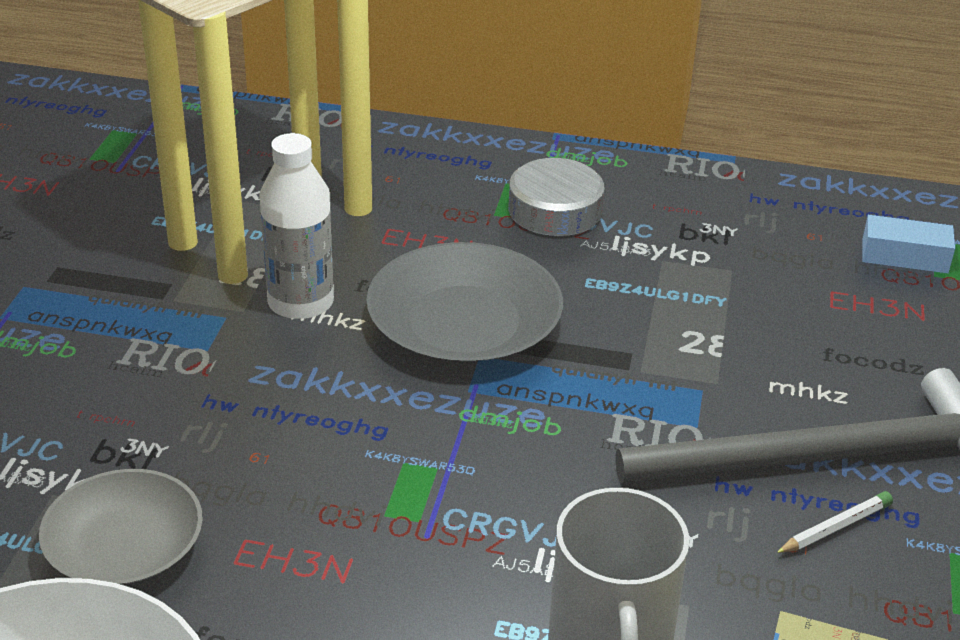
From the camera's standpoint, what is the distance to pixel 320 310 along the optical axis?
122.6 centimetres

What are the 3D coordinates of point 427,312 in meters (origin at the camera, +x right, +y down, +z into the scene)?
(-0.043, -0.006, 1.227)

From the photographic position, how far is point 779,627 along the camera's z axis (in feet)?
3.13

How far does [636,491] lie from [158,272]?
0.52 m

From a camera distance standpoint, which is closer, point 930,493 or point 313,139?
point 930,493

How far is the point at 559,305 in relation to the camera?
3.955 feet

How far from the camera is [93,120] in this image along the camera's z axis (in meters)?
1.46

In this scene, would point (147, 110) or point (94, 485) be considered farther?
point (147, 110)

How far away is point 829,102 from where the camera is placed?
296.3cm

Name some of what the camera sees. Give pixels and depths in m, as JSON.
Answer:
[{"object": "plate", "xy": [464, 301], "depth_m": 1.240}, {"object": "bottle", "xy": [296, 232], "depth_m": 1.170}]

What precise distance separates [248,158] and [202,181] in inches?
2.22

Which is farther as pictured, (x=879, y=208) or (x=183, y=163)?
(x=879, y=208)

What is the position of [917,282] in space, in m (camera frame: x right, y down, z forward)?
(0.378, -0.032, 1.286)

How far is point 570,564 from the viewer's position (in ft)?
2.89

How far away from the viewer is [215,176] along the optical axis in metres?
1.19

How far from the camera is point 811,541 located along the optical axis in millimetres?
1030

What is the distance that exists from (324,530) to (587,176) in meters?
0.46

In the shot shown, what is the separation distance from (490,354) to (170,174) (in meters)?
0.32
